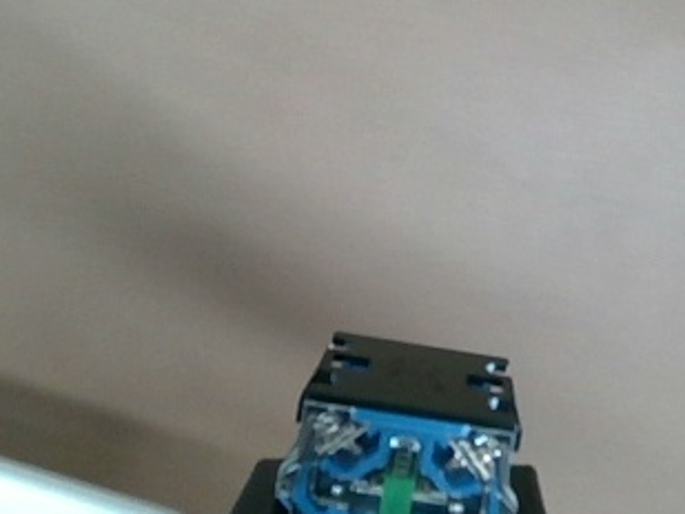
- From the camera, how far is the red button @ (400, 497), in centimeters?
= 13.9
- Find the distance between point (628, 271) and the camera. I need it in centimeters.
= 40.0
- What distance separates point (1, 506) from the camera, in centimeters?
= 44.6
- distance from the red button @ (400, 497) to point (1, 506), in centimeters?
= 36.1
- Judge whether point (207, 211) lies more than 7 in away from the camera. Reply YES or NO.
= YES
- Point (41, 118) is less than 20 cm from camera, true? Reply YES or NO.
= NO
